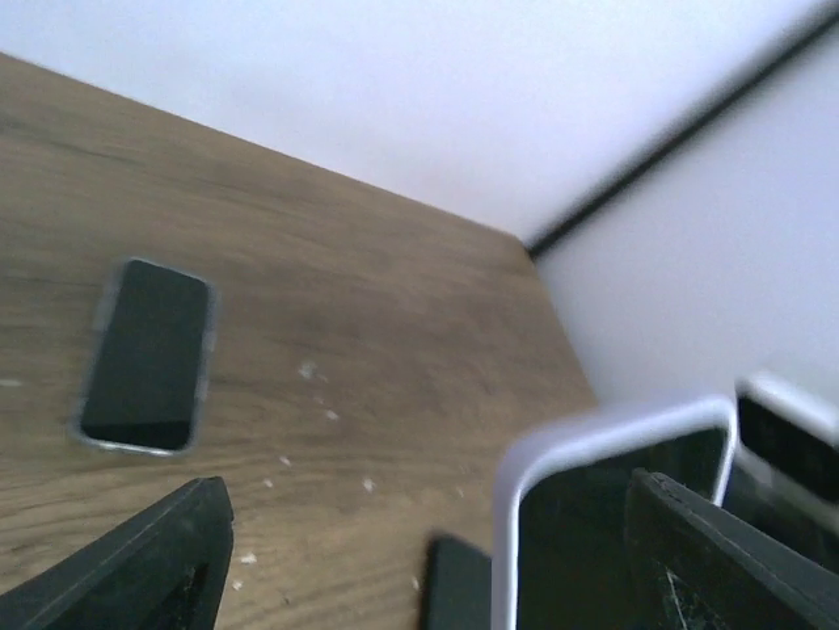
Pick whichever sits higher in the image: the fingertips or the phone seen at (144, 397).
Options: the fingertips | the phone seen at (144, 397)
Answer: the phone seen at (144, 397)
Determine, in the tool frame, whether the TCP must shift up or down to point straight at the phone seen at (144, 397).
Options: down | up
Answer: down
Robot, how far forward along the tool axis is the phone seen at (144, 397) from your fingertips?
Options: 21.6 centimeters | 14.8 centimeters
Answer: 21.6 centimeters
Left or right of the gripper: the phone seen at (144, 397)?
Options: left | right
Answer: left
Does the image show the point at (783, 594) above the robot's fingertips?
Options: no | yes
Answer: no
